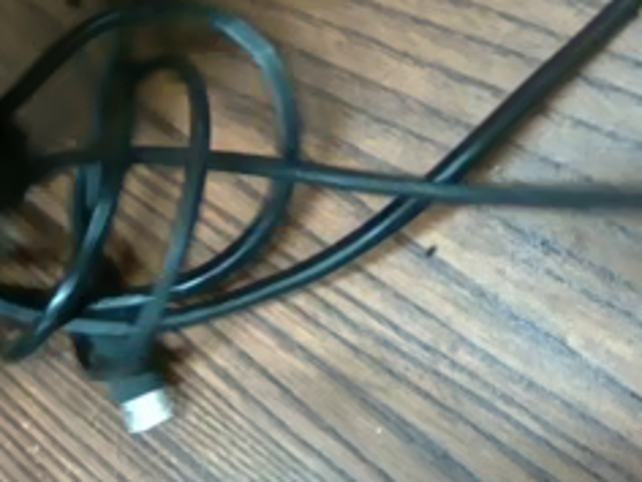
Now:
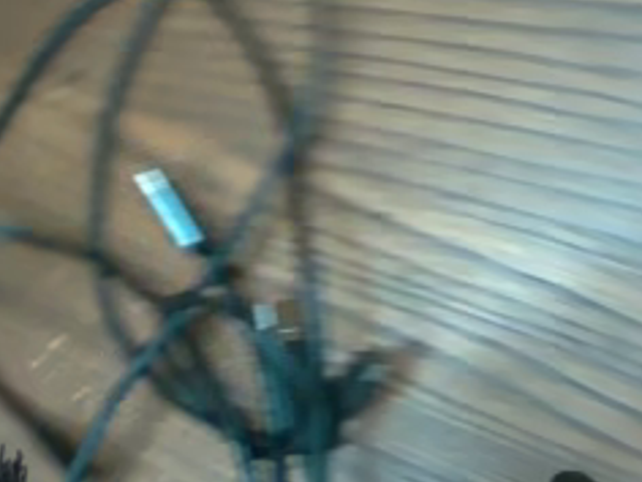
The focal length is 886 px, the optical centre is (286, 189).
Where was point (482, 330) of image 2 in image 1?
[544, 460]
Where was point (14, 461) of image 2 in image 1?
out of view
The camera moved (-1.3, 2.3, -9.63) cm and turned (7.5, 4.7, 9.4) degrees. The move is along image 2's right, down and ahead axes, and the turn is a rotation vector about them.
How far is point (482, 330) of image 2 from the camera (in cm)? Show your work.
In image 1: (544, 460)
Lens distortion: small
Without the rotation = (544, 460) rotated by (-7.5, -4.7, -9.4) degrees = (528, 542)
Disparity in y = 542 - 330 = 212 px
Pixels from centre = 542 - 189 = 353 px
Depth = (focal length * move down - pixels from centre * move ahead) / disparity = (886 * 2.3 - 353 * (-9.63)) / 212 = (2037.8 - (-3399.39)) / 212 = 5437.19 / 212 = 25.6 cm
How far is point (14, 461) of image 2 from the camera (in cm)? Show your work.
In image 1: out of view, so can't triangulate
Estimated depth ~ 30.5 cm
